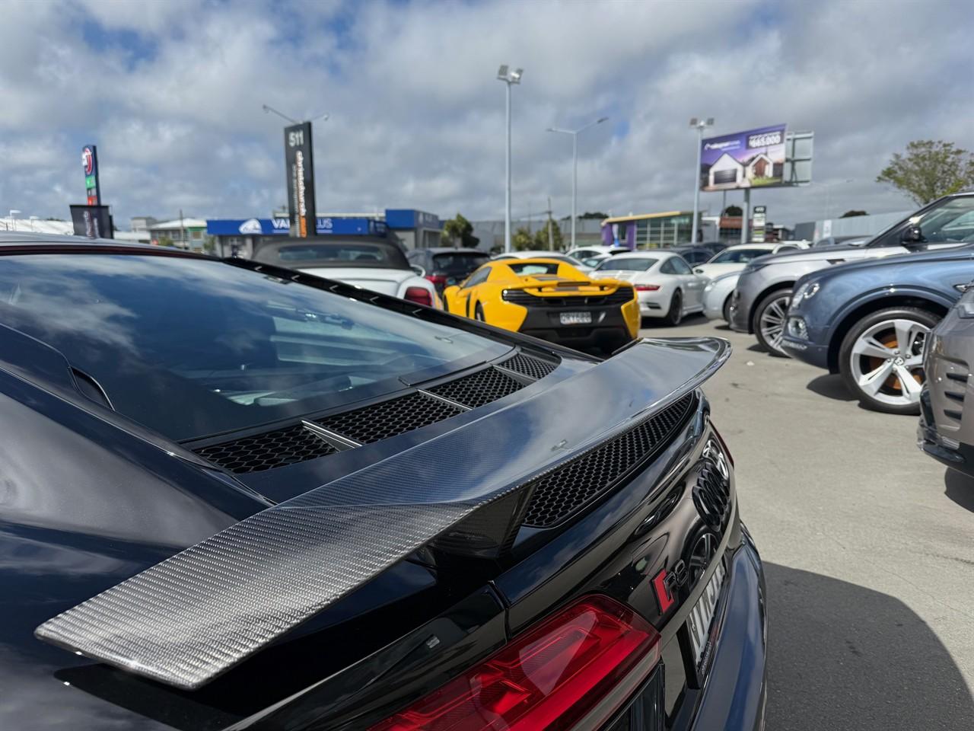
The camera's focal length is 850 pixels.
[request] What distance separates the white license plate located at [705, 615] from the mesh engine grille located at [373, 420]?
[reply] 0.70 m
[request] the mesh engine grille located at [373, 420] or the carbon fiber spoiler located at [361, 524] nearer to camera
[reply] the carbon fiber spoiler
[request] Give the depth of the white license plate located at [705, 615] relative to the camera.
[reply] 1.55 m
